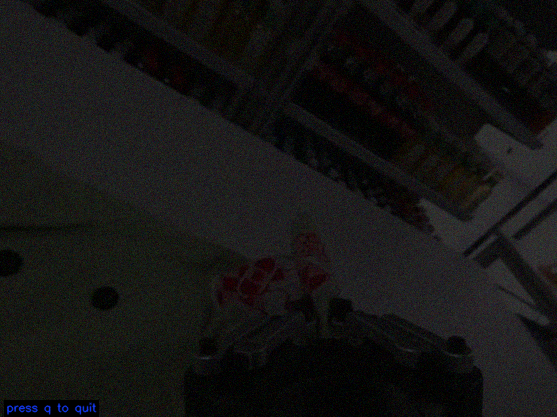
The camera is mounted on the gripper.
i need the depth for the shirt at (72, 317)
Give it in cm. 22.2 cm.
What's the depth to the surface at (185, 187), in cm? 38.0 cm.
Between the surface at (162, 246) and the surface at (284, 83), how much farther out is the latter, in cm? 65.7 cm.
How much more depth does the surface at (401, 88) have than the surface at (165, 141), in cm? 73.9 cm.
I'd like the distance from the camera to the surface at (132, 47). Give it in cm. 108.0 cm.
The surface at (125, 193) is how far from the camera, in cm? 32.5 cm.
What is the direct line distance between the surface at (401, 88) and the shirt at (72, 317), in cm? 115.0 cm.
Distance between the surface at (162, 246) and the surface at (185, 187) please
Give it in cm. 9.3 cm.
